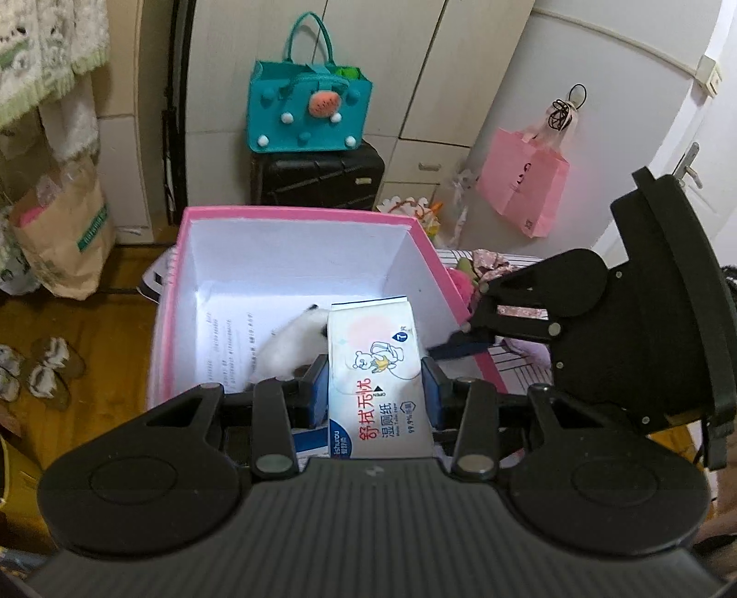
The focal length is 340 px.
Question: what is distance of the open pink box located at (x=295, y=214) to the camera
A. 7.4 cm
B. 27.4 cm
C. 14.2 cm
Answer: B. 27.4 cm

Question: How much depth separates point (x=543, y=415) from point (x=400, y=284)?
A. 54.0 cm
B. 26.1 cm
Answer: B. 26.1 cm

Question: What's farther from the viewpoint: point (x=611, y=56) or point (x=640, y=418)?
A. point (x=640, y=418)
B. point (x=611, y=56)
Answer: B. point (x=611, y=56)

Question: At what distance from the camera does point (x=386, y=77) appear?
A. 90.7 cm
B. 180.5 cm
Answer: A. 90.7 cm

Question: Quick sanity check: point (x=92, y=374) more than 200 cm out from the camera?
A. Yes
B. No
Answer: B. No

